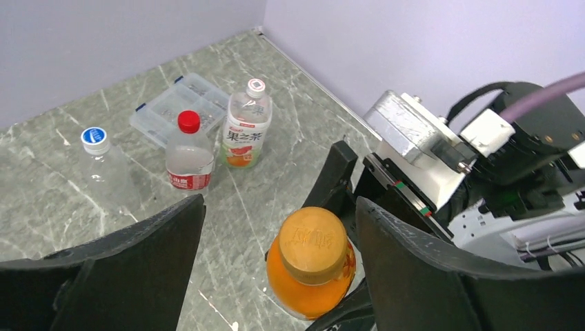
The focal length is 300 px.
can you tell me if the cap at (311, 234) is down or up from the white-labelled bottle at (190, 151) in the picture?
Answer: down
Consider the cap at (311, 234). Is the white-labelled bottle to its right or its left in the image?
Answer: left
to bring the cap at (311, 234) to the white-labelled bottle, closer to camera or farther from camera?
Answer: farther
